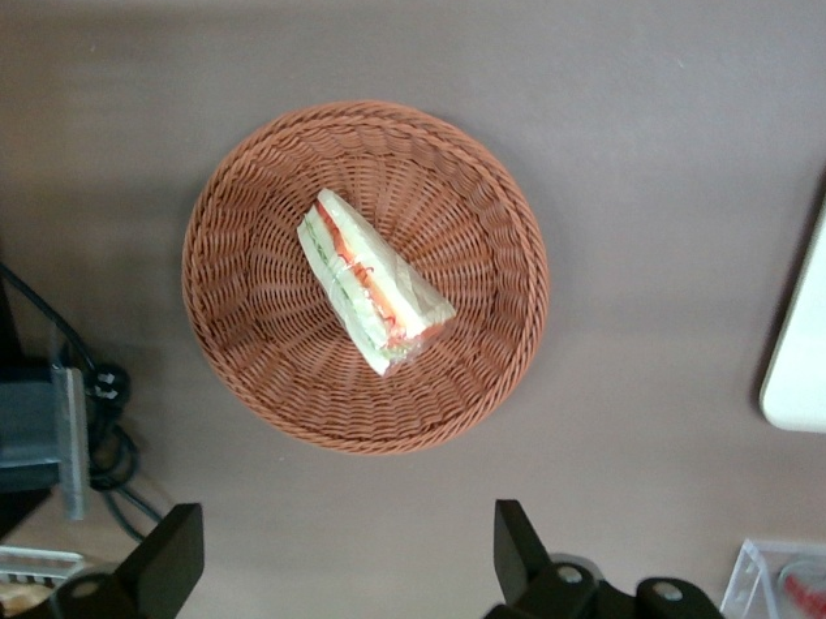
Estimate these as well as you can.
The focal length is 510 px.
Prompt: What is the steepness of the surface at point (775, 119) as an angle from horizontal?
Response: around 0 deg

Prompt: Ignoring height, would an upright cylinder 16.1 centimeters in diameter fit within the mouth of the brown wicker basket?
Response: yes

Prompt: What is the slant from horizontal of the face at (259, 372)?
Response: around 58 deg

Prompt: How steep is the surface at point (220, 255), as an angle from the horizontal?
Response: around 61 deg

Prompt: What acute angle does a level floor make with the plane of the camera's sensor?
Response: around 19 deg

